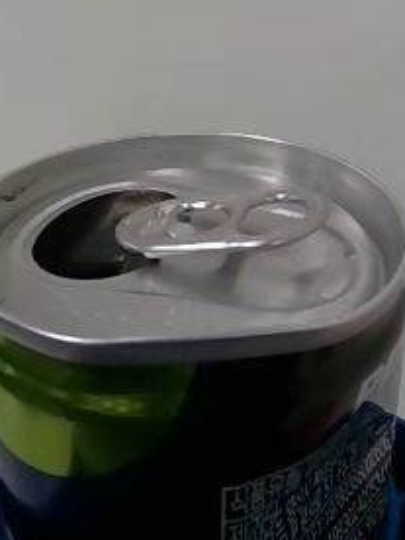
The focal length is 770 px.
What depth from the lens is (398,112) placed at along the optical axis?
25.1 centimetres

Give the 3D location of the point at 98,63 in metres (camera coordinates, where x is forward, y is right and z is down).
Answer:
(0.392, -0.054, -0.108)

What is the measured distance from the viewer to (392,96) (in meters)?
0.25

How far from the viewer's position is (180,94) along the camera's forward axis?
0.34 metres

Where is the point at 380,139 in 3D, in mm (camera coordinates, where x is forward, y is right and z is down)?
(260, 60, -45)

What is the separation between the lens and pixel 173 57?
34.0cm

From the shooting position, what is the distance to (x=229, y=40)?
12.04 inches

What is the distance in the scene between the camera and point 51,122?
456mm

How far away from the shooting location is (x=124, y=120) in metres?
0.39

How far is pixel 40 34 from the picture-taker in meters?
0.44

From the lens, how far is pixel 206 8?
311 mm
